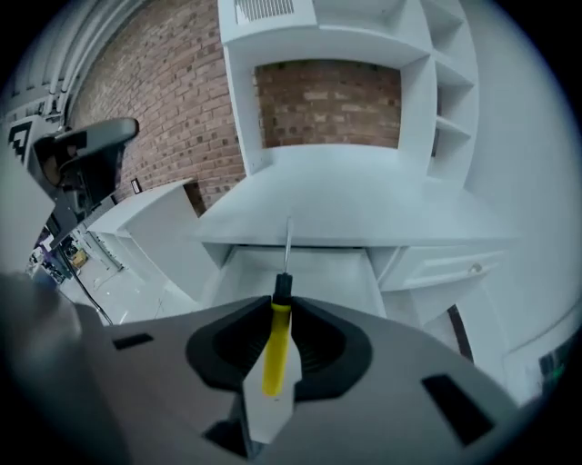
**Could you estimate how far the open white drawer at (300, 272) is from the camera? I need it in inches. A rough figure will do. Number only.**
13

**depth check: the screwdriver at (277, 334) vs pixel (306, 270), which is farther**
pixel (306, 270)

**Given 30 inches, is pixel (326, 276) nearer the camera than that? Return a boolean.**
True

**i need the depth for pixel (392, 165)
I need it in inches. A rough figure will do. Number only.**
20

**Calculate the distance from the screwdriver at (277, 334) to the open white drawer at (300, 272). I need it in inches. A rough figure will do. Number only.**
9

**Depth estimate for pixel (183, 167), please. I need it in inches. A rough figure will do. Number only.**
31

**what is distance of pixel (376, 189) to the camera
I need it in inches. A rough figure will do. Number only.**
12

